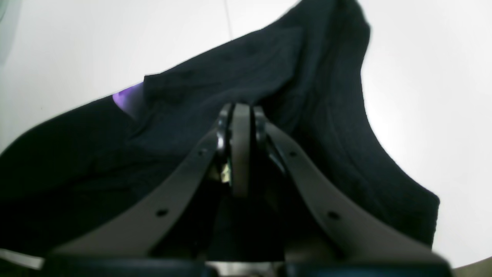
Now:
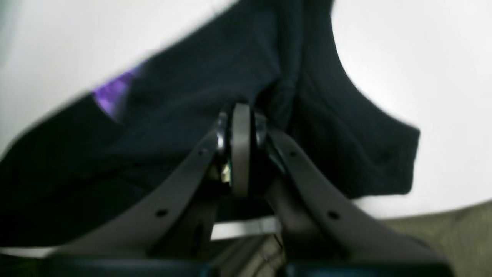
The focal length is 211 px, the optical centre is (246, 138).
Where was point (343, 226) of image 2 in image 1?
on the gripper
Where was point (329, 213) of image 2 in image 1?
on the gripper
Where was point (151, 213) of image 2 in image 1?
on the gripper
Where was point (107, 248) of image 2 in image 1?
on the gripper
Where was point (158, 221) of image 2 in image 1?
on the gripper
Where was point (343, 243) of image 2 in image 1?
on the gripper
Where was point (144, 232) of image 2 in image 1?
on the gripper
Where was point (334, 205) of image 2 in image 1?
on the gripper
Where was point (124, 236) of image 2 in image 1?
on the gripper
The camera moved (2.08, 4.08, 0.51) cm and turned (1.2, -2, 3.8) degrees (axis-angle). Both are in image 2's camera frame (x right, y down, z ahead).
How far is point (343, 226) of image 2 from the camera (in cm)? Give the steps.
Match in image 1: it moves with the camera, so can't triangulate
Depth ≈ 5.3 cm
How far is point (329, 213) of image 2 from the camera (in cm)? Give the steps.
Match in image 1: it moves with the camera, so can't triangulate
Depth ≈ 5.8 cm
